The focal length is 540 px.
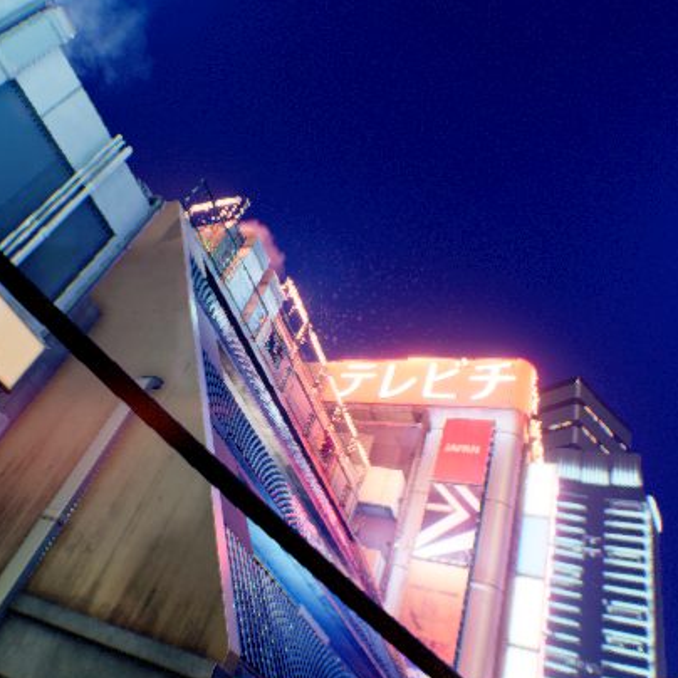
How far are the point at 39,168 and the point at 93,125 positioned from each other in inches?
43.3

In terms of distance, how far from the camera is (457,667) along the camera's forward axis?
22.7 metres

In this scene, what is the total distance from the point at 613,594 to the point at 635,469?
20.5 m

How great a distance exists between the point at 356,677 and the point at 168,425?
17310mm

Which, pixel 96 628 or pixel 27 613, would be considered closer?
pixel 96 628

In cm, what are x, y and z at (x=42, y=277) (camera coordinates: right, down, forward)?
(-357, -73, 612)

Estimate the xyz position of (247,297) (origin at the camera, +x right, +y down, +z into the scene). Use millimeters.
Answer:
(-2943, -1206, 16740)

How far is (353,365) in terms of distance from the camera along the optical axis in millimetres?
39170

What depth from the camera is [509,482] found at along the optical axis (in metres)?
29.3

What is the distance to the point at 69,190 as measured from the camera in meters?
6.57

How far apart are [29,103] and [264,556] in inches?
354

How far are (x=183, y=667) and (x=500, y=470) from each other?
27.6 m

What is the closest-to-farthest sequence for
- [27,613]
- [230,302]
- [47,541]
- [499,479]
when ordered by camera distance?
1. [27,613]
2. [47,541]
3. [230,302]
4. [499,479]

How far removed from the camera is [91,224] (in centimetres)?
686

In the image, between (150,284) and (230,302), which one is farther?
(230,302)

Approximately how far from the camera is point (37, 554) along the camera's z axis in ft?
18.2

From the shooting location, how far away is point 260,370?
16591 mm

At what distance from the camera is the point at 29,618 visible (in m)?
5.11

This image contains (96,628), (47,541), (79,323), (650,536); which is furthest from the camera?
(650,536)

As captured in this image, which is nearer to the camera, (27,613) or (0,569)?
(27,613)

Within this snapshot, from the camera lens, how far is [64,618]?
4.92 meters

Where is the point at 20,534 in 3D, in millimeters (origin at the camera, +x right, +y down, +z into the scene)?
(-4102, 2516, 6156)

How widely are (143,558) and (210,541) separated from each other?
817mm
